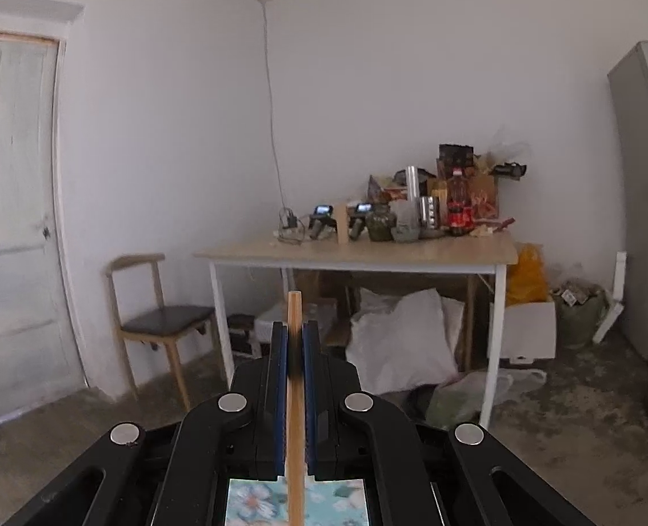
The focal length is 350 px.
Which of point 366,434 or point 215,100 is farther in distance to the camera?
point 215,100

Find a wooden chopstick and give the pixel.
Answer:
(294,444)

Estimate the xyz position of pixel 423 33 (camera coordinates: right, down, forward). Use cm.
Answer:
(69.3, -151.0, 191.3)

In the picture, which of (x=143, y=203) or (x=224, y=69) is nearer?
(x=143, y=203)

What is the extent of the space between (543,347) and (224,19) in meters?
2.958

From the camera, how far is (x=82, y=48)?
1.253 m

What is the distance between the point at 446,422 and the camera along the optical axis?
117.2 centimetres

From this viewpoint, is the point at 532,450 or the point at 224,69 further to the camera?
the point at 224,69

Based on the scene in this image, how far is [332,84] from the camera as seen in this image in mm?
2297

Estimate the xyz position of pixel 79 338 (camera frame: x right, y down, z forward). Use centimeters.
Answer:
(-126.8, 41.5, 148.0)

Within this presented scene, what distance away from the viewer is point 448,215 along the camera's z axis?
1.374m

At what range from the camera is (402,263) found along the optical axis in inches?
40.16

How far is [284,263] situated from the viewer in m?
1.225

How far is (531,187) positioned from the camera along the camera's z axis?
70.99 inches

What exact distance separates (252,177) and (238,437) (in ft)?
8.212

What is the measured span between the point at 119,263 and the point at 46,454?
98.9 centimetres

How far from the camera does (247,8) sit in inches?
89.36

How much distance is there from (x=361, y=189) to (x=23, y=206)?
2.036 meters
